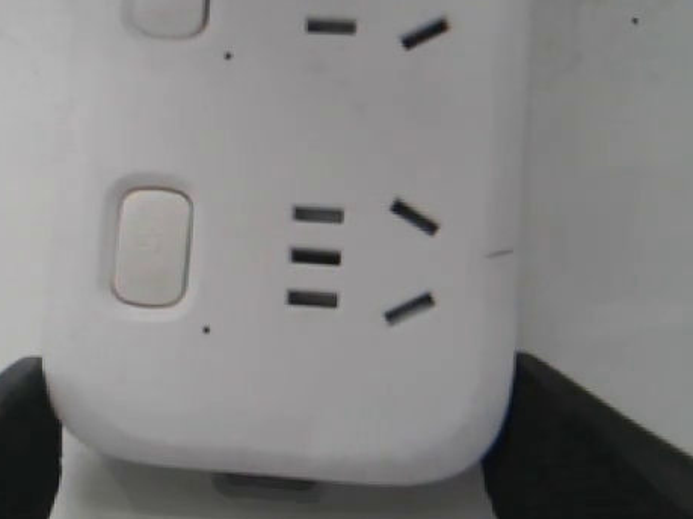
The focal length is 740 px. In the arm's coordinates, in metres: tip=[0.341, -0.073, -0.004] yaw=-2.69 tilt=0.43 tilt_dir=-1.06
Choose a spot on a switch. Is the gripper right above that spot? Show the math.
Switch: pixel (156, 214)
Where the gripper would land: (279, 438)
Gap right in the picture ≈ -0.018 m
Gap up in the picture ≈ 0.036 m
Picture right, in the arm's axes = (cos(yaw), sin(yaw)) = (cos(-2.69), sin(-2.69)) = (-0.900, -0.436)
Picture up, in the arm's axes = (-sin(yaw), cos(yaw)) = (0.436, -0.900)
Move = gap right × picture right + gap up × picture up = -0.018 × (-0.900, -0.436) + 0.036 × (0.436, -0.900) = (0.032, -0.025) m
Goal = tip + move = (0.341, -0.073) + (0.032, -0.025) = (0.373, -0.098) m
Length of the move = √(0.032² + (-0.025)²) = 0.041 m
Lined up (within 0.02 m)? 0.041 ≥ 0.02, so no
